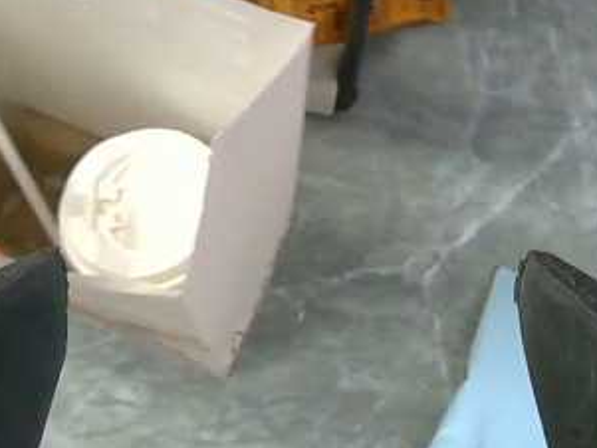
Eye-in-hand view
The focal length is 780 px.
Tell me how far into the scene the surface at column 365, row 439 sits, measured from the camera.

about 19.8 inches

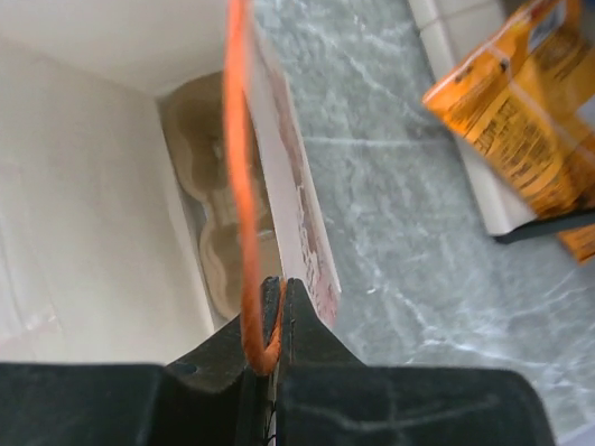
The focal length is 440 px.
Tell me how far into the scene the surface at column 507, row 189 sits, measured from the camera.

about 18.0 inches

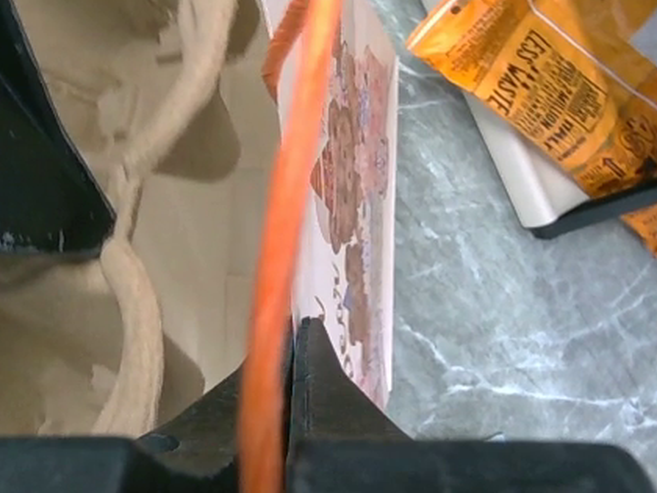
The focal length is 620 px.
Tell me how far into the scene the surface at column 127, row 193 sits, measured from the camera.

about 5.7 inches

